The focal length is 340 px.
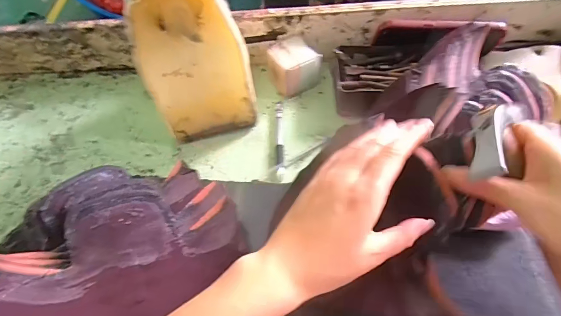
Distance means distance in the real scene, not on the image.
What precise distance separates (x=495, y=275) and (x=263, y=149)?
286 mm

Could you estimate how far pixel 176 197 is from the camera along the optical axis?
1.198 ft

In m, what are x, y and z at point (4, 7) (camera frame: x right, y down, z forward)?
(-1.744, -0.948, 2.194)

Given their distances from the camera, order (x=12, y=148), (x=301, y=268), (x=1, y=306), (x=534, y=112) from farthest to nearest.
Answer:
(x=12, y=148) → (x=534, y=112) → (x=1, y=306) → (x=301, y=268)

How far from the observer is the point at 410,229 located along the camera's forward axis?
0.257m

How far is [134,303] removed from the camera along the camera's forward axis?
29.4 cm

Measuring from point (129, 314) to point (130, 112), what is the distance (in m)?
0.295

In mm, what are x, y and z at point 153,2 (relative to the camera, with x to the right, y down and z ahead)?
(-115, -140, 313)

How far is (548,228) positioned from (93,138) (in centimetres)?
50.3

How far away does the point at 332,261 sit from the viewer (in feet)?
0.746

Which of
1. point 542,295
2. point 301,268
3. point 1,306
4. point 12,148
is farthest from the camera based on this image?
point 12,148

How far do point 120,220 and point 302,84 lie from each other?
29.0cm

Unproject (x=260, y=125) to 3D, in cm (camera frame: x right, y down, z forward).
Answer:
(-2.7, -4.4, 46.3)

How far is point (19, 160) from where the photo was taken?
0.455m

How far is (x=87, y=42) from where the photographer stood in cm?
49.8

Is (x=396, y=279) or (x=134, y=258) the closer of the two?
(x=396, y=279)

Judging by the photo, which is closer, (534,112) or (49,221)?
(49,221)

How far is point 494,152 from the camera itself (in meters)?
0.222

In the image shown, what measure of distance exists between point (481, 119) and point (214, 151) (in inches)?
12.04

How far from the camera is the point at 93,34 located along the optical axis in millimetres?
492

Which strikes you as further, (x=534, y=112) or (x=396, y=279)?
(x=534, y=112)

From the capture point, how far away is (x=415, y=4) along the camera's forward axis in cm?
45.0

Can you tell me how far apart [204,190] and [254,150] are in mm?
97
